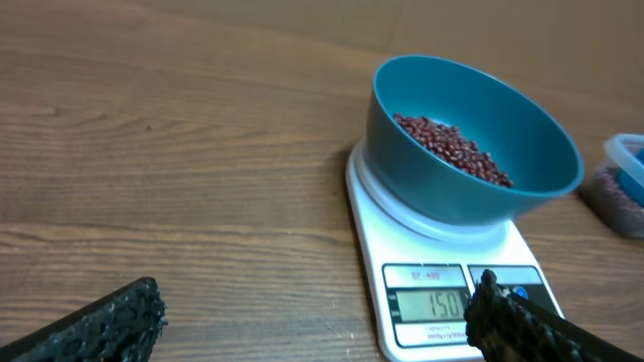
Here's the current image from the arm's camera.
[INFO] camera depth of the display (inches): 9
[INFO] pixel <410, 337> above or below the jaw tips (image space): below
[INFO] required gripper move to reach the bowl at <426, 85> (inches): right by 4, up by 1, forward by 10
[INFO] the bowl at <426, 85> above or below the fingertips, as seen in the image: above
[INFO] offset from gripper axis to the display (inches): right by 3, down by 4
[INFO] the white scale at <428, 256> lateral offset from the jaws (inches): right by 3
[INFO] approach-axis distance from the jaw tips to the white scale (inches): 5
